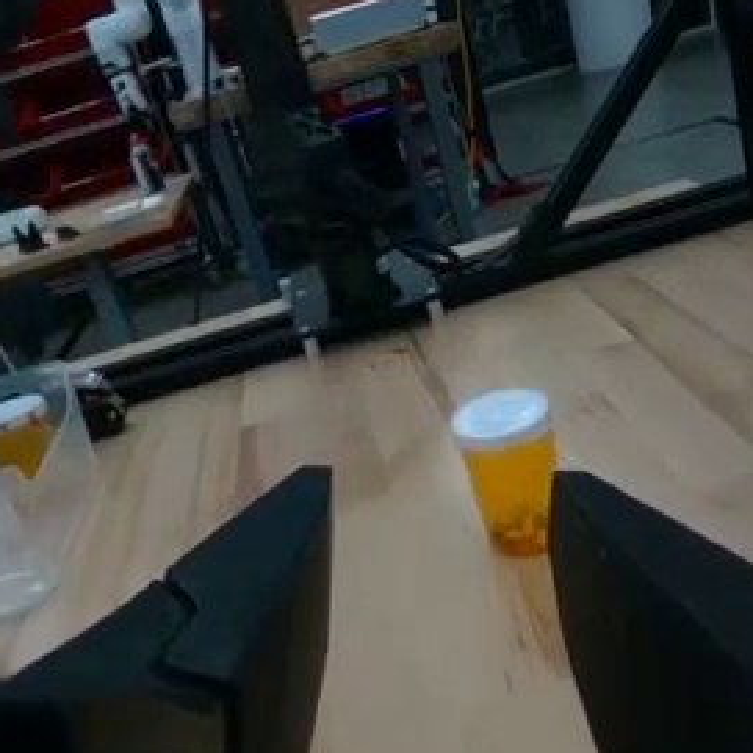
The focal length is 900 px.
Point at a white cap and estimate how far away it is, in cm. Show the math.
Location: (502, 419)
Edge pixels: (452, 420), (549, 420)
Size in pixels = 549 − 452 = 97 px
Real size ≈ 4.5 cm
Distance from the camera = focal length × real size / size in pixels = 900 × 4.5 / 97 = 41.8 cm
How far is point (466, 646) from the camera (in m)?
0.372
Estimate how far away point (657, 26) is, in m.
0.717
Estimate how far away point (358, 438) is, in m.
0.587
